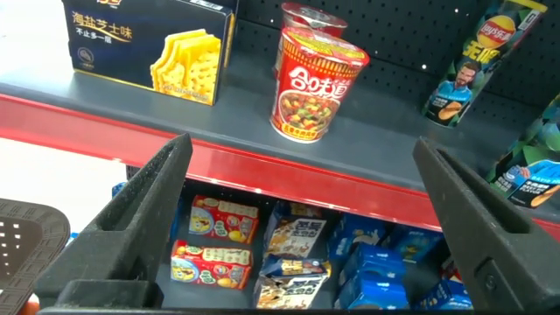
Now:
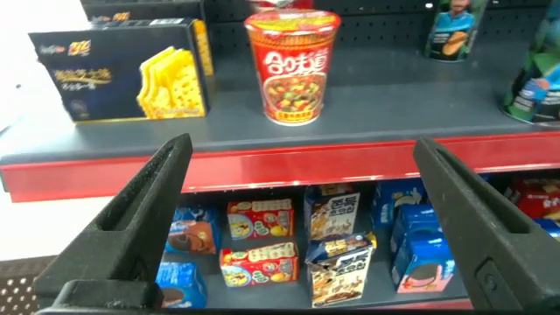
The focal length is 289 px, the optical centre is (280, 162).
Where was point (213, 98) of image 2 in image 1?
[223, 90]
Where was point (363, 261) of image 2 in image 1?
[313, 287]
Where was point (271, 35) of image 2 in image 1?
[307, 52]
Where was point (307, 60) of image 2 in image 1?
[330, 86]
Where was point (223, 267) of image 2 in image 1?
[174, 258]
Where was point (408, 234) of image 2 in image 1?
[360, 272]
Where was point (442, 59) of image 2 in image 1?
[435, 120]
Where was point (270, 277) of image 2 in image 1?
[217, 280]
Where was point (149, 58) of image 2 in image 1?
[177, 32]
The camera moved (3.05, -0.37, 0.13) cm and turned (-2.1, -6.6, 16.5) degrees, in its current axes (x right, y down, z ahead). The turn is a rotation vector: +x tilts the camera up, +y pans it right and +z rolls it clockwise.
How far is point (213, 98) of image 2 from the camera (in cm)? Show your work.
Match in image 1: (223, 90)
Lens distortion: small
Corrected for the turn = (223, 90) rotated by (2.1, 6.6, -16.5) degrees = (237, 95)
Parallax in x = 237 - 213 = 24 px
Pixels from centre = 237 - 280 = -43 px
Depth = (focal length × move right - pixels from centre × move ahead) / parallax = (289 × 3.05 - (-43) × 0.13) / 24 = (881.45 - (-5.59)) / 24 = 887.04 / 24 = 37.0 cm
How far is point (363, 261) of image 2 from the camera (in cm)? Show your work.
Match in image 1: (313, 287)
Lens distortion: small
Corrected for the turn = (313, 287) rotated by (2.1, 6.6, -16.5) degrees = (380, 259)
Parallax in x = 380 - 363 = 17 px
Pixels from centre = 380 - 280 = 100 px
Depth = (focal length × move right - pixels from centre × move ahead) / parallax = (289 × 3.05 - 100 × 0.13) / 17 = (881.45 - 13) / 17 = 868.45 / 17 = 51.1 cm
